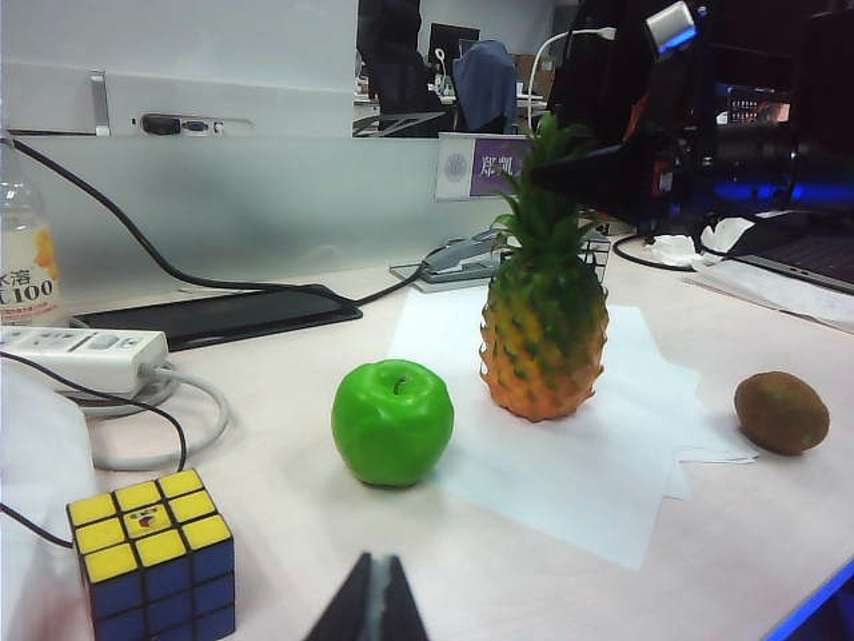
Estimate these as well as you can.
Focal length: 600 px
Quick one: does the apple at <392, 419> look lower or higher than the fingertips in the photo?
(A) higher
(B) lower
(A) higher
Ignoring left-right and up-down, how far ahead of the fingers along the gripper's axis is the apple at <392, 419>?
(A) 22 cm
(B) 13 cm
(A) 22 cm
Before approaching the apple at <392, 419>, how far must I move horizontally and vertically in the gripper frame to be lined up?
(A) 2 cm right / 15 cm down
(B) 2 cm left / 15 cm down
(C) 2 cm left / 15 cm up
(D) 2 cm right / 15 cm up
(B) 2 cm left / 15 cm down
